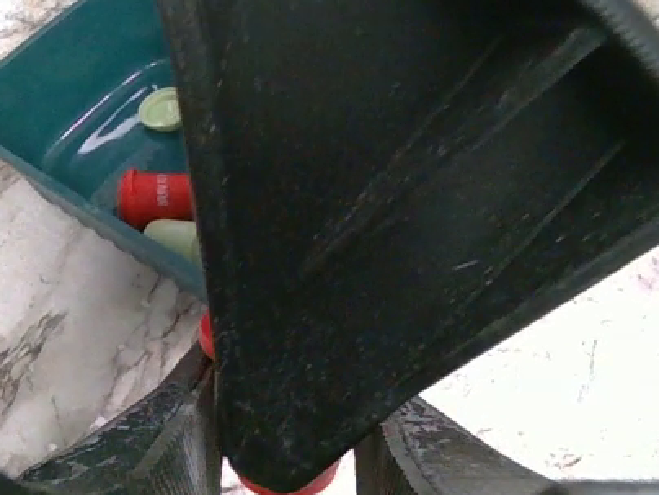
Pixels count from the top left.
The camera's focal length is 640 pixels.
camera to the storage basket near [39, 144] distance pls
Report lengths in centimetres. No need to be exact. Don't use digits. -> Thirty-nine centimetres
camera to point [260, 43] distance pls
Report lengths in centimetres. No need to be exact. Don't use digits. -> Seven centimetres
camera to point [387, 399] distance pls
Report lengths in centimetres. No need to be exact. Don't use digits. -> Nine centimetres
